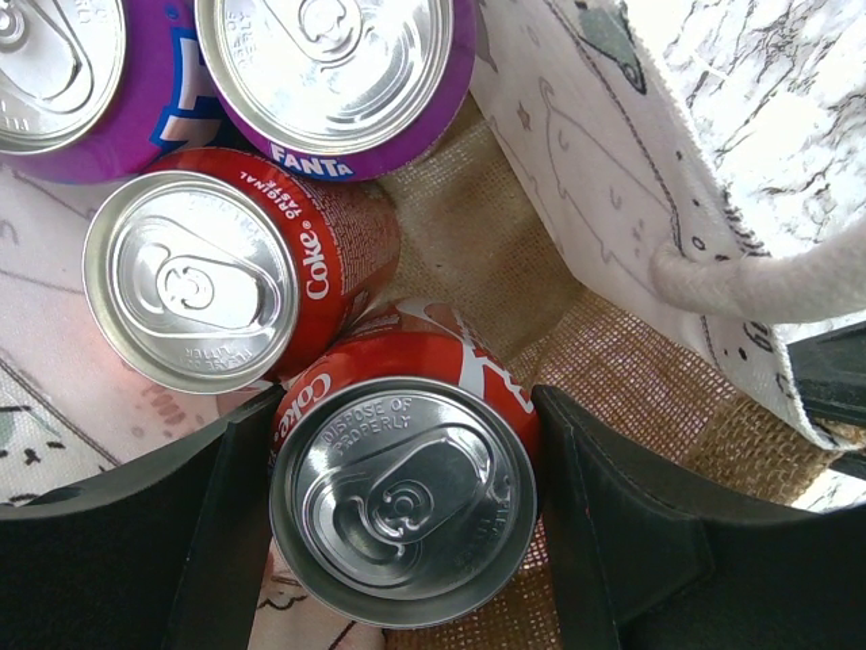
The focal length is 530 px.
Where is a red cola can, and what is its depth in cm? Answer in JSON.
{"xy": [230, 267], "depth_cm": 12.3}
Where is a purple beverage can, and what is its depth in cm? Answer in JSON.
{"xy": [344, 88], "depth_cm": 11.4}
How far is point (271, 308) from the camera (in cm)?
12.7
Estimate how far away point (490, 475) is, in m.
0.11
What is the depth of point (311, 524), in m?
0.10
